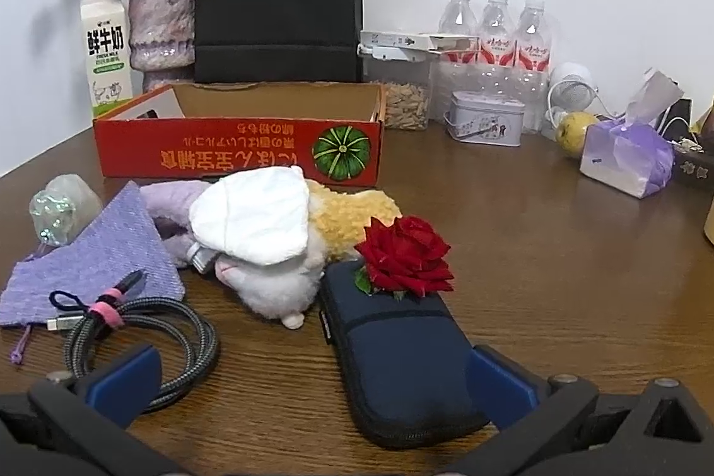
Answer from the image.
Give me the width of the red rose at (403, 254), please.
45 millimetres.
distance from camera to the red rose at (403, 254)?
255 millimetres.
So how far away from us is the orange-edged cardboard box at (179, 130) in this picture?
474 millimetres.
